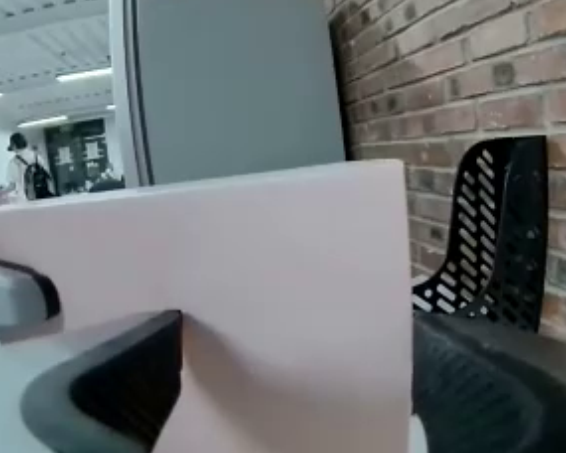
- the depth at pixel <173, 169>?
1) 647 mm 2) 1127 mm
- 1)
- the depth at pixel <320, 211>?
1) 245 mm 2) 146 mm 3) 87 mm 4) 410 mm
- 3)
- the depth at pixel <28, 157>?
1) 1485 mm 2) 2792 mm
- 2)
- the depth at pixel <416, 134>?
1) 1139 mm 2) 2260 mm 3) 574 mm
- 3)
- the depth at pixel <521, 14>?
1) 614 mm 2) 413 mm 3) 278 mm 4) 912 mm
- 3)
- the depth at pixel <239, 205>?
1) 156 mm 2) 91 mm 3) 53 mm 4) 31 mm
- 2)
